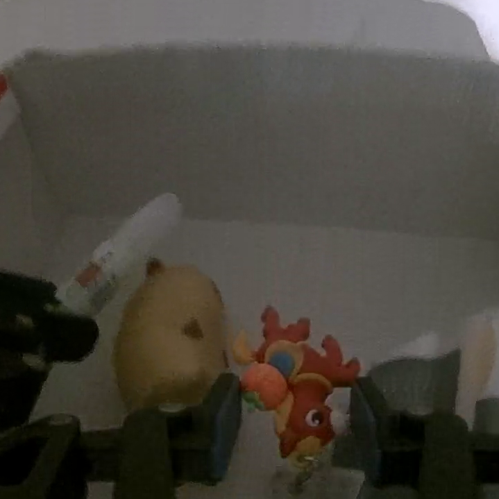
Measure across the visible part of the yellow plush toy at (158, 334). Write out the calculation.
True size ≈ 4.5 cm
Endpoints: (117, 336), (225, 331)
Apparent size = √((225 - 117)² + (336 - 331)²) = 108 px
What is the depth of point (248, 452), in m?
0.211
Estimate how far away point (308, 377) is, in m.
0.147
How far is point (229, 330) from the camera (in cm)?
24.6
